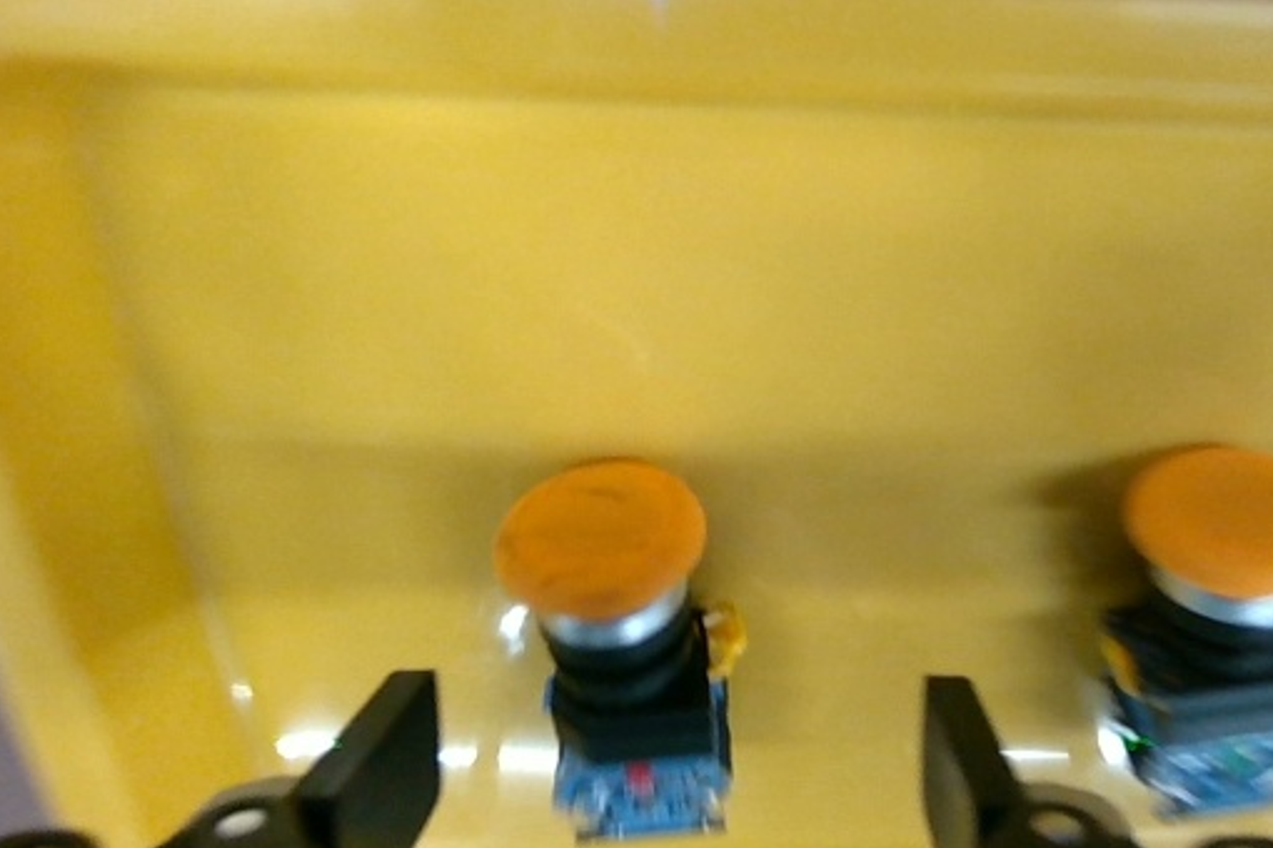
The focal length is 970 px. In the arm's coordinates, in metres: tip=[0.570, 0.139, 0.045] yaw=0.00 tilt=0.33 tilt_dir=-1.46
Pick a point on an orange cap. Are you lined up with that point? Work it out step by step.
Orange cap: at (602, 537)
Spot straight below the gripper: (692, 616)
Error right in the image: about -0.016 m
Error up in the image: about 0.016 m
Image right, in the arm's axes = (cos(yaw), sin(yaw)) = (cos(0.00), sin(0.00)) = (1.000, 0.000)
Image up, in the arm's axes = (-sin(yaw), cos(yaw)) = (0.000, 1.000)
Move = error right * image right + error up * image up = -0.016 * (1.000, 0.000) + 0.016 * (0.000, 1.000) = (-0.016, 0.016) m
Target = tip + move = (0.570, 0.139) + (-0.016, 0.016) = (0.554, 0.155) m
Distance to move = sqrt((-0.016)^2 + 0.016^2) = 0.023 m
Lined up (within 0.02 m)? 0.023 >= 0.02, so no
